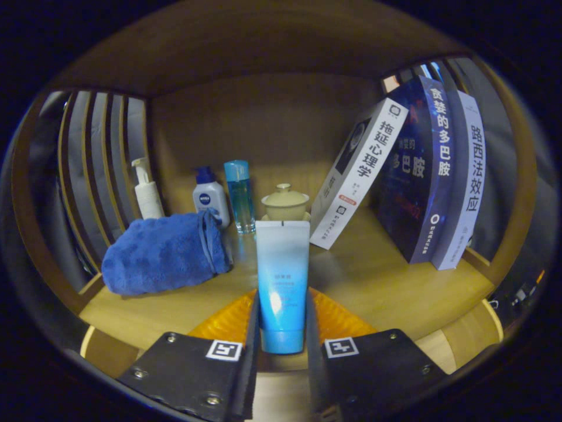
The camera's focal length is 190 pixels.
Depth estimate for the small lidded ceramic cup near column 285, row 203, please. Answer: 29.8 cm, roughly.
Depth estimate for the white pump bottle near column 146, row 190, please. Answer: 28.1 cm, roughly.
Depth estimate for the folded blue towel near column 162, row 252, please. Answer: 17.7 cm, roughly.
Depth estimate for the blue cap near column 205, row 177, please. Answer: 32.3 cm, roughly.
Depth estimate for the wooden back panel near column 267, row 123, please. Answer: 34.3 cm, roughly.
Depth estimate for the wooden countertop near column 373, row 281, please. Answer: 19.2 cm, roughly.
